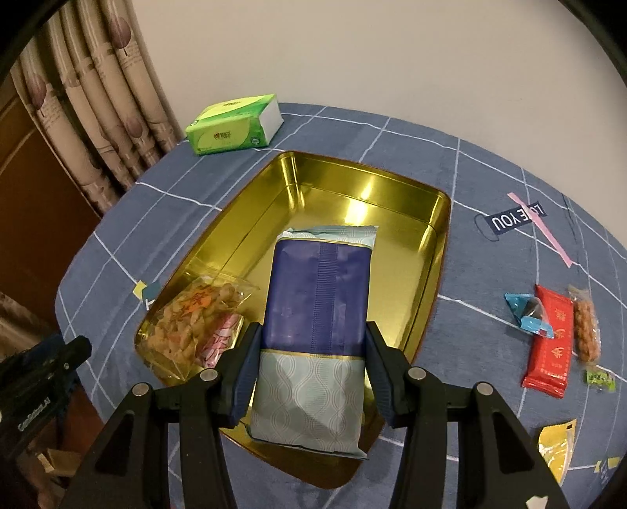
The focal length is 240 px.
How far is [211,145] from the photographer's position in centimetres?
32.5

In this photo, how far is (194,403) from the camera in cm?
6.1

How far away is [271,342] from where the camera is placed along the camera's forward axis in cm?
10.5

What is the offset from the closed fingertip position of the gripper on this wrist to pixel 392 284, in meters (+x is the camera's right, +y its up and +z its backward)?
(0.066, 0.021, -0.066)

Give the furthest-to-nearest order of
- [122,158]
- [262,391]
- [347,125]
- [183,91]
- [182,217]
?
[122,158], [183,91], [347,125], [182,217], [262,391]

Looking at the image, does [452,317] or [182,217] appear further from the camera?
[182,217]

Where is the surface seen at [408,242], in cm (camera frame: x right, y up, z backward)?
(9.0, 2.2, -21.4)

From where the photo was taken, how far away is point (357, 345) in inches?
4.05

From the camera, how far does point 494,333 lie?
6.28 inches

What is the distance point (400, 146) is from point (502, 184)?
0.160 metres

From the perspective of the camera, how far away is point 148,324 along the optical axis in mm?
148

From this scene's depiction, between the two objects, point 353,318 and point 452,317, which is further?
point 452,317

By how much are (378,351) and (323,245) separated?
0.198 ft

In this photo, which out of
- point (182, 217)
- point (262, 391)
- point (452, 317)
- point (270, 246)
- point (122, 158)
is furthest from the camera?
point (122, 158)

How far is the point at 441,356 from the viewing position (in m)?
0.160

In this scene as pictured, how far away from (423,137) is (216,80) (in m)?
0.508

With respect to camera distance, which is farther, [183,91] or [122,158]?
[122,158]

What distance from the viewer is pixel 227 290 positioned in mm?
167

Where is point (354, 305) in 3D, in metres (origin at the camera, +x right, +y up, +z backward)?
(0.019, -0.018, -0.111)

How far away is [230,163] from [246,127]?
0.057m

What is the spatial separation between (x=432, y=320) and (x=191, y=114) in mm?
821

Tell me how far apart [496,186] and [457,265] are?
0.544ft

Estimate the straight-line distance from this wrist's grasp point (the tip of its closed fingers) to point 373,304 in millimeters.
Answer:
77

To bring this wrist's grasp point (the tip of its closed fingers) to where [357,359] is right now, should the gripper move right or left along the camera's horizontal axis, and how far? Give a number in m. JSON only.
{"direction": "right", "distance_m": 0.019}

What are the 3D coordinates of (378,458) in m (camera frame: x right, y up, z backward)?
(0.047, -0.137, -0.127)

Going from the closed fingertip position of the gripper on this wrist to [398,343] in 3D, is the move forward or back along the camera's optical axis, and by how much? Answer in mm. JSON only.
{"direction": "forward", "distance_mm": 40}

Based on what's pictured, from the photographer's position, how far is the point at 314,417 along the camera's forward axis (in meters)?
0.090
